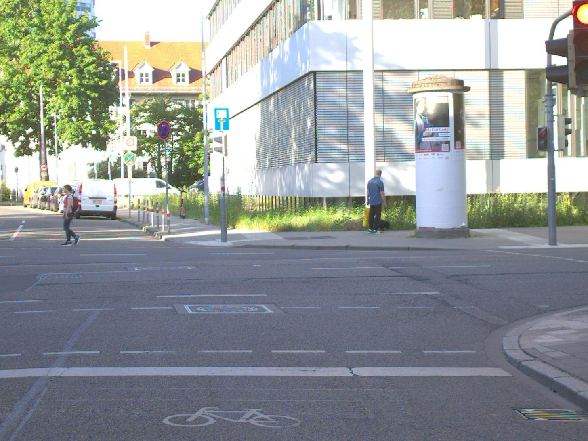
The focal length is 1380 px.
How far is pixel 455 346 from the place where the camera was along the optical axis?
1348 cm

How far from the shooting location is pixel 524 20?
157ft

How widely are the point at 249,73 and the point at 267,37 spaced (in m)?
9.87

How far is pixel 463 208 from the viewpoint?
119 feet

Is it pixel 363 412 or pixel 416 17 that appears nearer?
pixel 363 412

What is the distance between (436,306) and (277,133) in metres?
44.8

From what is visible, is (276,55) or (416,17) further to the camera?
(276,55)

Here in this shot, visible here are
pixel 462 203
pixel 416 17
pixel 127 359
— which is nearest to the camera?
pixel 127 359

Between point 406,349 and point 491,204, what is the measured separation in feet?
93.1

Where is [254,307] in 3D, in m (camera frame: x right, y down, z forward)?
(-0.49, 1.07, 17.06)

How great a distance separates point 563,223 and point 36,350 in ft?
96.4

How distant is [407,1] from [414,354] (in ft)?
132

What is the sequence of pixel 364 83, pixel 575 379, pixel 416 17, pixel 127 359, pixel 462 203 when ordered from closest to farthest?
pixel 575 379 → pixel 127 359 → pixel 462 203 → pixel 364 83 → pixel 416 17

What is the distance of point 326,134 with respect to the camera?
4751cm

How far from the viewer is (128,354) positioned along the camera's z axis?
496 inches

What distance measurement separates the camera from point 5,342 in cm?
1385

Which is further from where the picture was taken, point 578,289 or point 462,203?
point 462,203

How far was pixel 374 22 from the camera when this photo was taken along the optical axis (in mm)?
47011

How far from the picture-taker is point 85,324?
49.7ft

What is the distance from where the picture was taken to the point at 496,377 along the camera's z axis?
11.4 metres

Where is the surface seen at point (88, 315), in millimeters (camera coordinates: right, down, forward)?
(-2415, 1105, 16201)

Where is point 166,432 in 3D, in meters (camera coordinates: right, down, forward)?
(-0.80, 1.33, 8.76)

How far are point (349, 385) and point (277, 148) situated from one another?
51.2 m
